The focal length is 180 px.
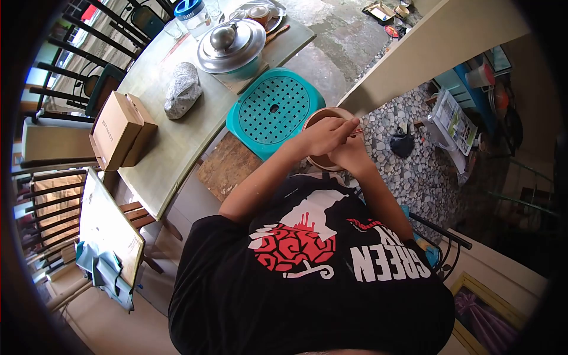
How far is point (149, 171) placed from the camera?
2.225 feet

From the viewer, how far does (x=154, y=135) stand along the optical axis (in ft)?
2.166

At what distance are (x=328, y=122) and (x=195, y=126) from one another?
0.587 meters

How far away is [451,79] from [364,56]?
903 millimetres

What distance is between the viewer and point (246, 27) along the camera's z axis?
18.59 inches

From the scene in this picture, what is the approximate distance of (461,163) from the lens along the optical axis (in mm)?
1225

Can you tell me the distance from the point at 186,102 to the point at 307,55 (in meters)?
1.307

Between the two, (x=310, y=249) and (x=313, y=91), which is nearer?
(x=310, y=249)

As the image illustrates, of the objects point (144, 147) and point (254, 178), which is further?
point (144, 147)

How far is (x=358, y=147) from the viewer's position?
385 millimetres

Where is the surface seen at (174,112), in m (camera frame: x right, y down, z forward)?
(-0.461, -0.241, 0.588)

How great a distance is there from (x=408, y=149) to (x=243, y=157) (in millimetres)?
1523

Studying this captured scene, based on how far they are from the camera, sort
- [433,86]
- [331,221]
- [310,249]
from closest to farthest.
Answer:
[310,249] → [331,221] → [433,86]

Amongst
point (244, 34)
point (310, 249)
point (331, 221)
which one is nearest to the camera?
point (310, 249)

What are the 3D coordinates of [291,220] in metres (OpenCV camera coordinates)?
(0.001, 0.080, 0.302)

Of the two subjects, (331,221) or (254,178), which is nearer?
(331,221)

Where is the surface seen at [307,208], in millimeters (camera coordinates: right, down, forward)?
(29, 65, 323)

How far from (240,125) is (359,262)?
54.1 cm

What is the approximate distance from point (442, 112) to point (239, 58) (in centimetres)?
168.3

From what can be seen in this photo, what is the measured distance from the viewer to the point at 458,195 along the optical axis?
5.275ft

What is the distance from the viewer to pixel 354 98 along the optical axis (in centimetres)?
83.2

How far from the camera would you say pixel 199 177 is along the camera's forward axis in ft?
3.584

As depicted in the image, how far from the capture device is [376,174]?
0.368 meters
